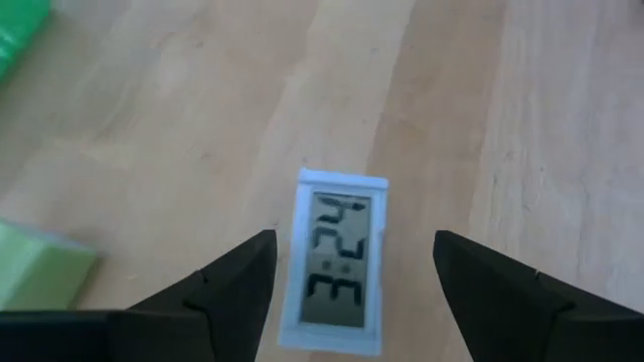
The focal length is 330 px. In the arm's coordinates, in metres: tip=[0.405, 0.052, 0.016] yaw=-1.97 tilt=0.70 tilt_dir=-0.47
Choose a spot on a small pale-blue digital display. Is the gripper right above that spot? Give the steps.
Small pale-blue digital display: pixel (340, 263)
Spot straight below the gripper: (353, 242)
Error right in the image ≈ -0.005 m
Error up in the image ≈ -0.007 m
Image right, in the arm's axes = (cos(yaw), sin(yaw)) = (cos(-1.97), sin(-1.97)) = (-0.389, -0.921)
Image up, in the arm's axes = (-sin(yaw), cos(yaw)) = (0.921, -0.389)
Move = error right · image right + error up · image up = -0.005 · (-0.389, -0.921) + (-0.007) · (0.921, -0.389) = (-0.005, 0.007) m
Goal = tip + move = (0.405, 0.052) + (-0.005, 0.007) = (0.400, 0.059) m
Distance to move = √((-0.005)² + 0.007²) = 0.009 m
Lined up (within 0.02 m)? 0.009 < 0.02, so yes
